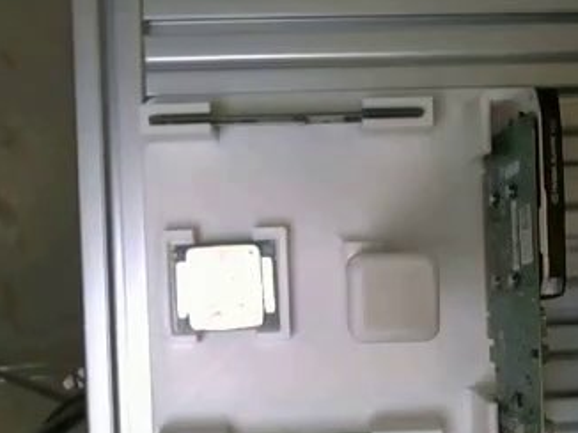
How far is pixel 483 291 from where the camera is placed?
35.8cm

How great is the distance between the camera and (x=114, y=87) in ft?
1.277

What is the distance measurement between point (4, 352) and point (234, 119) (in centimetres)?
106.2

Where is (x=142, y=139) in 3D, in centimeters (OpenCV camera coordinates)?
(-7.6, -4.0, 37.4)

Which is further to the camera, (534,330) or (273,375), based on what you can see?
(273,375)

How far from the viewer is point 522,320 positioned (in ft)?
0.989

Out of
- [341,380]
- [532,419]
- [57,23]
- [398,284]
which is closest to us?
[398,284]

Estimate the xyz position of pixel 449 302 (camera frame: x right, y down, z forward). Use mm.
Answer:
(84, 45, 359)

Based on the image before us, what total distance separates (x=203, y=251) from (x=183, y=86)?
0.091 metres

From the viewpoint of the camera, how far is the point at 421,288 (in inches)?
8.68

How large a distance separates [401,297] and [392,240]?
14.3cm

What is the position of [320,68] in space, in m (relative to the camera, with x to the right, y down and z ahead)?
(0.017, -0.078, 0.378)

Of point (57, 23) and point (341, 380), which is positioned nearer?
point (341, 380)

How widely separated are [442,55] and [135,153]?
0.171 metres

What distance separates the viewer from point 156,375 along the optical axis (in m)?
0.367

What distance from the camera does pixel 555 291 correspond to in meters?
0.293

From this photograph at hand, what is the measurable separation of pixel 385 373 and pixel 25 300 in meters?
1.034

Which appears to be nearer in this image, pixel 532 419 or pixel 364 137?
pixel 532 419

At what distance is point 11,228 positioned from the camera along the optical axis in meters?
1.264

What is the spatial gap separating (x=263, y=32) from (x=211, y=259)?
124mm

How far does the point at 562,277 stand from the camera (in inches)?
11.39

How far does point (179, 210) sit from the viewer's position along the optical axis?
369mm

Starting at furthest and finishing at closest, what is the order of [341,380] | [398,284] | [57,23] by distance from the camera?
[57,23]
[341,380]
[398,284]
